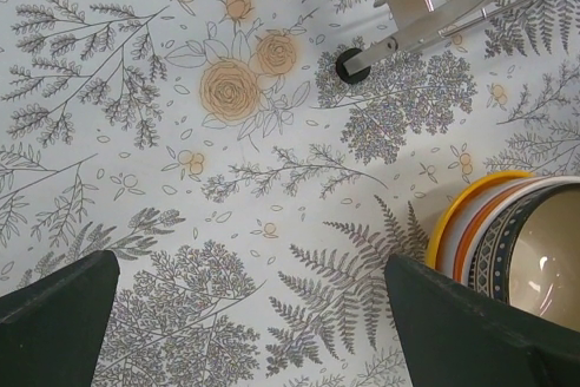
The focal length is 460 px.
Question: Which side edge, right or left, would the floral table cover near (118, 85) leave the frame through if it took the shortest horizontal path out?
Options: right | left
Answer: left

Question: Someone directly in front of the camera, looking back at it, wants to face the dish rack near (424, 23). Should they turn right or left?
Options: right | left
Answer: left

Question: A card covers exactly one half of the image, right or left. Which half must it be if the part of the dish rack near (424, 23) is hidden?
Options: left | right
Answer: right

